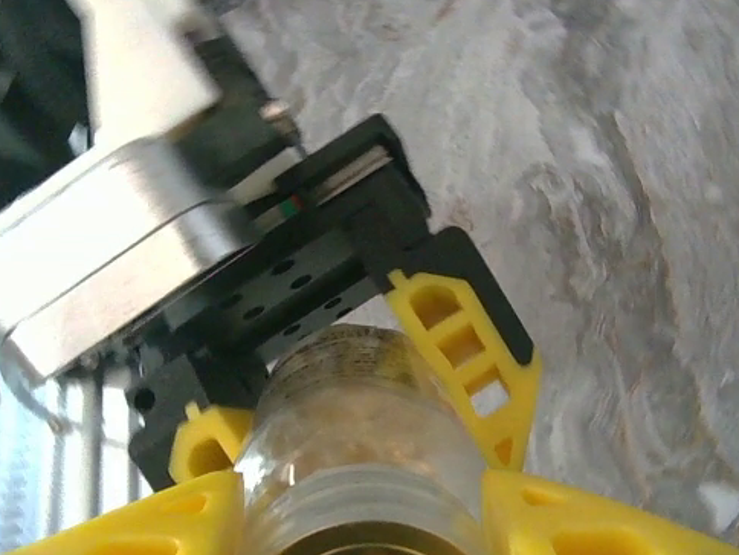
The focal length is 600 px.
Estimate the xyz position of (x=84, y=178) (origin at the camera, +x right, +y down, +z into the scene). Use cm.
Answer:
(-4.4, -1.5, 9.0)

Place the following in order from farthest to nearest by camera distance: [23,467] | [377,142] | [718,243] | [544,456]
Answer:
[23,467] → [718,243] → [544,456] → [377,142]

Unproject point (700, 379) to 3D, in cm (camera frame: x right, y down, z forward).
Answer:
(17.6, 5.4, 31.9)

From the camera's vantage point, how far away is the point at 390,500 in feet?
0.264

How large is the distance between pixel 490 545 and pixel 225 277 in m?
0.098

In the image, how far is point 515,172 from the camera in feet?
1.344

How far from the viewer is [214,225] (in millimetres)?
93

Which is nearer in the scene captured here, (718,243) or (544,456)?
(544,456)

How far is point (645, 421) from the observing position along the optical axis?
318 millimetres

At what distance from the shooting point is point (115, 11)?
95 mm

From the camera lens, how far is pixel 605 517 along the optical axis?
0.074 metres

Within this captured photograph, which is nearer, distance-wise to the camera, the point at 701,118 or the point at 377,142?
the point at 377,142

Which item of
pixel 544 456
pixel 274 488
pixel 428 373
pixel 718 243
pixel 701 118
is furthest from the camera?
pixel 701 118

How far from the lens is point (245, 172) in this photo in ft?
0.330

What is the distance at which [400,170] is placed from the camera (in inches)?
6.19

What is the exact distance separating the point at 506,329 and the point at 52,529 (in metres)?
0.376

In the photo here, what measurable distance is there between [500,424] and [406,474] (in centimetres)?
6.7

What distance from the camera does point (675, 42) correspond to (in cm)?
42.0

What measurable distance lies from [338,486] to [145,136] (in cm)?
6.0

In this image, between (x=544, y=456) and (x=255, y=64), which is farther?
(x=255, y=64)

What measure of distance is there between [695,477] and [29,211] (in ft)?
1.051

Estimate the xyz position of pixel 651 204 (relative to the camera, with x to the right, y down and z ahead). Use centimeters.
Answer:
(17.4, -4.5, 37.1)

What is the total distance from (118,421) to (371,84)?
0.321 m
